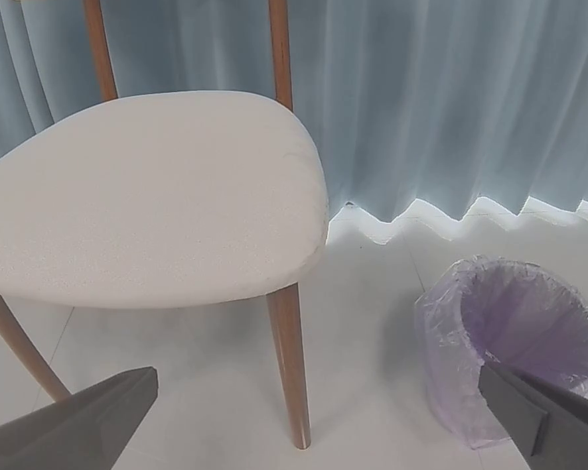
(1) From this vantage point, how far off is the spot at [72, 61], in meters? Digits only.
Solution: 0.562
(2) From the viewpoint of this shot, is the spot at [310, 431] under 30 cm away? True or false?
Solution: false
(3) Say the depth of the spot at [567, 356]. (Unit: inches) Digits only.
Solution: 17.0
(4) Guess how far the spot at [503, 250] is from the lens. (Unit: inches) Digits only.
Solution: 33.4
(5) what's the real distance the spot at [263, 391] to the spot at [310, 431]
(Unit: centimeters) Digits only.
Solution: 12.0
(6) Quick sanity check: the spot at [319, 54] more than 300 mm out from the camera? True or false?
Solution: true
